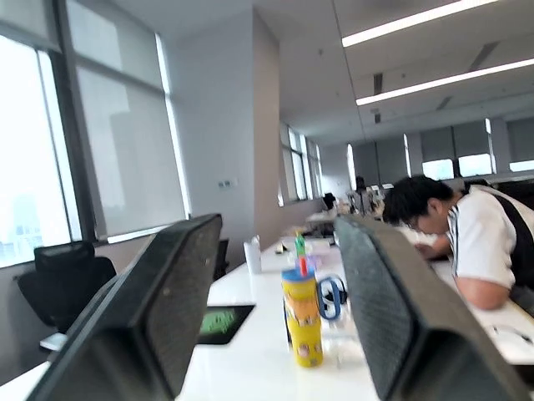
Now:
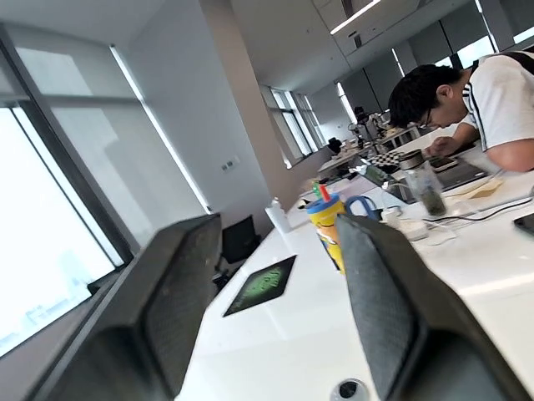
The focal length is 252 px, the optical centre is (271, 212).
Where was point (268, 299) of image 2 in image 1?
[211, 343]
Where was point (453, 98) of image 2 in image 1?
[440, 214]
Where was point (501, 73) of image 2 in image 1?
[485, 211]
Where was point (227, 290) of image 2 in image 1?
hidden
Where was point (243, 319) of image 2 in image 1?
hidden
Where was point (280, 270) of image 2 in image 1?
[234, 315]
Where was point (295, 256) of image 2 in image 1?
[254, 307]
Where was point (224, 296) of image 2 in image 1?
hidden
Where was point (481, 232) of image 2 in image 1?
hidden
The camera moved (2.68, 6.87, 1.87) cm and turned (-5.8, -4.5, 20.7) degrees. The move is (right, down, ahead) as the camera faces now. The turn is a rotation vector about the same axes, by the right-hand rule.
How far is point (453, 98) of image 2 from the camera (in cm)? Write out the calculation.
Same point in image 1: (440, 214)
Lens distortion: small
Without the rotation = (440, 214) rotated by (5.8, 4.5, -20.7) degrees = (457, 120)
Shift in y = 120 - 98 = 22 px
Pixels from centre = 120 - 212 = -92 px
Depth = (focal length × move down - pixels from centre × move ahead) / shift = (252 × 6.87 - (-92) × 1.87) / 22 = (1731.24 - (-172.04)) / 22 = 1903.28 / 22 = 86.5 cm
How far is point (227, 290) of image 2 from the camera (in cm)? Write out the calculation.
Same point in image 1: hidden, so can't triangulate
Depth by eye ≈ 101.6 cm
